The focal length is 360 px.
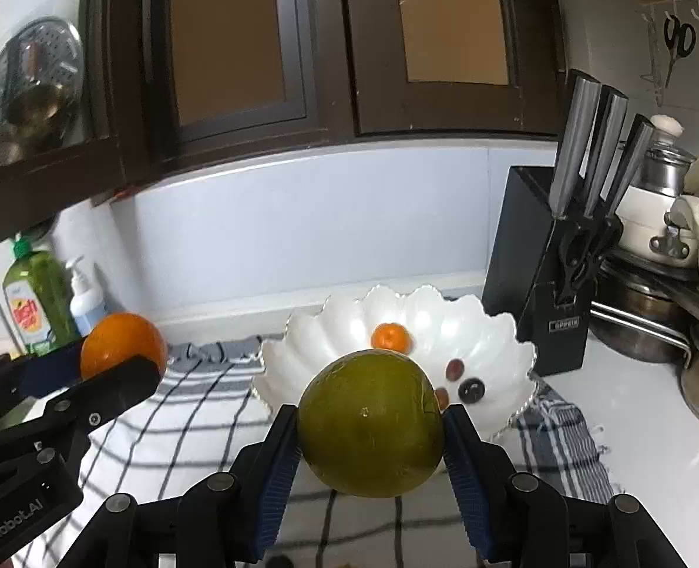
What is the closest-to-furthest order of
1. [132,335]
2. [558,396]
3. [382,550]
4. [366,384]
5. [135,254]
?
1. [366,384]
2. [132,335]
3. [382,550]
4. [558,396]
5. [135,254]

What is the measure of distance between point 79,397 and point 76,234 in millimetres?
517

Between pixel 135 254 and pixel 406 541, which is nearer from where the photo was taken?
pixel 406 541

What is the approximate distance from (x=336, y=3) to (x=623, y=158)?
43.0cm

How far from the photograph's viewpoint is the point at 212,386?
43.4 cm

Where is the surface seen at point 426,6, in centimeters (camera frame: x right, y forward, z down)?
(10.7, 42.7, -43.0)

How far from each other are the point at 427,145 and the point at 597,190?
0.25m

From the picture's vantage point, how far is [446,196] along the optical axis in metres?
0.48

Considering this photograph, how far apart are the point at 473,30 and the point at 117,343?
60.9cm

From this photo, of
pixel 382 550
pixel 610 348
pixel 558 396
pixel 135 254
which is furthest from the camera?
pixel 135 254

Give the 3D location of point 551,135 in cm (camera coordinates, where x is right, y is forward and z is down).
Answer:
(33.0, 50.3, -25.6)

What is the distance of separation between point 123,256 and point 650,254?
0.73 m

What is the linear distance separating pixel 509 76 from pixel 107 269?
71.2cm

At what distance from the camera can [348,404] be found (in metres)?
0.10

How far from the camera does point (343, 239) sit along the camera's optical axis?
0.50 metres

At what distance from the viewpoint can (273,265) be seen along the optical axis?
1.673 feet

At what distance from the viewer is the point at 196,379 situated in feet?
1.47

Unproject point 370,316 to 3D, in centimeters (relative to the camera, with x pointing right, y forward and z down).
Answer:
(2.7, 46.6, 4.2)

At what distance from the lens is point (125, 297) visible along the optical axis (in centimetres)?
51.2

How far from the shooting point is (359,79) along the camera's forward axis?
463 millimetres

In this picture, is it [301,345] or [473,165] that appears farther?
[473,165]

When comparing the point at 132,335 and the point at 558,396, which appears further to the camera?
the point at 558,396

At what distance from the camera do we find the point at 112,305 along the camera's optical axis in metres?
0.52
